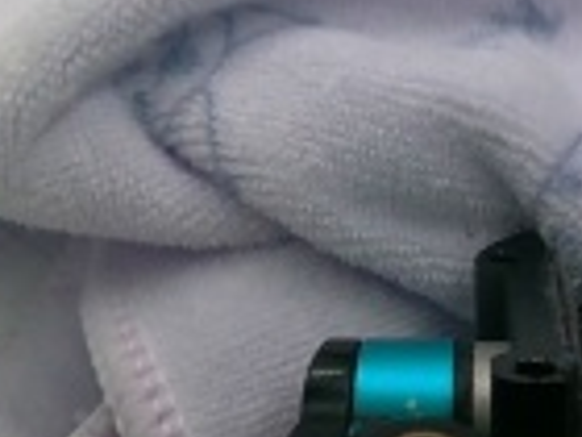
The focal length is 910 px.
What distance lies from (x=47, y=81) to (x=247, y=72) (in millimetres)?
22

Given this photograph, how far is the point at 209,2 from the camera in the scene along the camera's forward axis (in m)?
0.115

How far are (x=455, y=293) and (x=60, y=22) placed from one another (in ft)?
0.177

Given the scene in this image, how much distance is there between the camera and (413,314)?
11.5 centimetres

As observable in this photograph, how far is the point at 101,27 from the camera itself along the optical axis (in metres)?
0.107

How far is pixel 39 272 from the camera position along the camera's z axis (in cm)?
14.7

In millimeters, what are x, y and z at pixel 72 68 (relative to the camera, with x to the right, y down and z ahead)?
(-23, -16, 107)

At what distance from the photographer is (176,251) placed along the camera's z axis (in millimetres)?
118

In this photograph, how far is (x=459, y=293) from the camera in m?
0.110

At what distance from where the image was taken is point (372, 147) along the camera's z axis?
0.106m

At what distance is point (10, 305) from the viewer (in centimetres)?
14.6

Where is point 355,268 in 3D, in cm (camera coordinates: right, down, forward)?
(0.9, 0.6, 11.7)

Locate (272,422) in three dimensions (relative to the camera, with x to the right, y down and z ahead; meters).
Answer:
(-0.002, 0.022, 0.099)

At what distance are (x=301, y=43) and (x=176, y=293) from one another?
3.4 centimetres

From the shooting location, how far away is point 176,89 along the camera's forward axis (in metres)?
0.114

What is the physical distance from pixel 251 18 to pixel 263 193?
0.026 metres

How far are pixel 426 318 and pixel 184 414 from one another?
0.109ft
